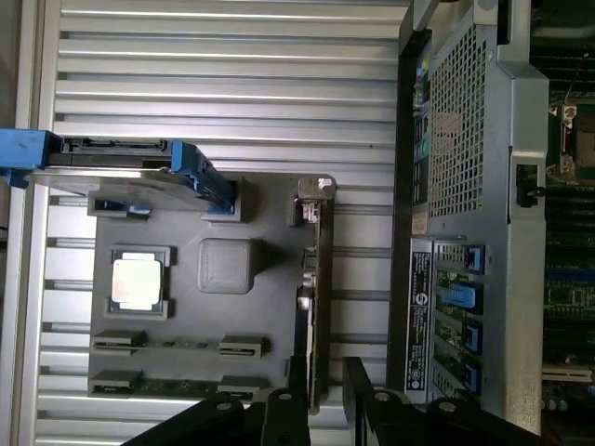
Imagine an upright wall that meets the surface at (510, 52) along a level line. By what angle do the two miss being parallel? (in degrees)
89

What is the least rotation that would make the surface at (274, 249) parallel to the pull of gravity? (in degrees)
89

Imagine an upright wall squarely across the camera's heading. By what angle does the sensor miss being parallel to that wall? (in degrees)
87

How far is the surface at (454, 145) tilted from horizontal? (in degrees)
90

